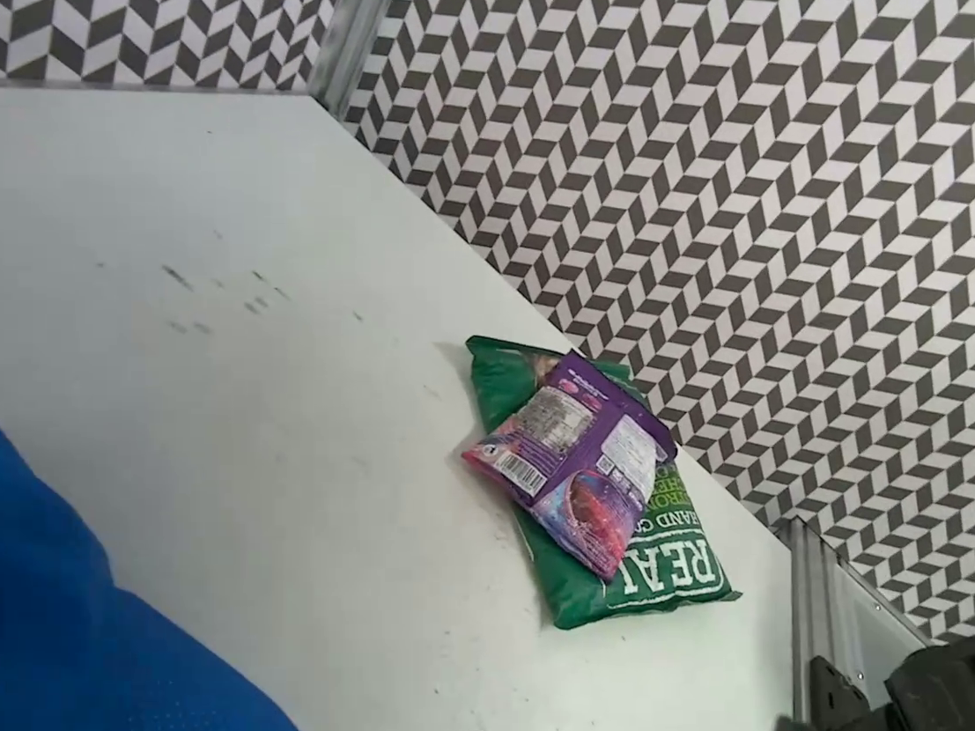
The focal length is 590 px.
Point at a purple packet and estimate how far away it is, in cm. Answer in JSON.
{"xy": [575, 453], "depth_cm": 44.9}
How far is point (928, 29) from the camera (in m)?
0.51
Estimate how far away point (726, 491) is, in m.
0.66
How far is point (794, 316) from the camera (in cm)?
61.9
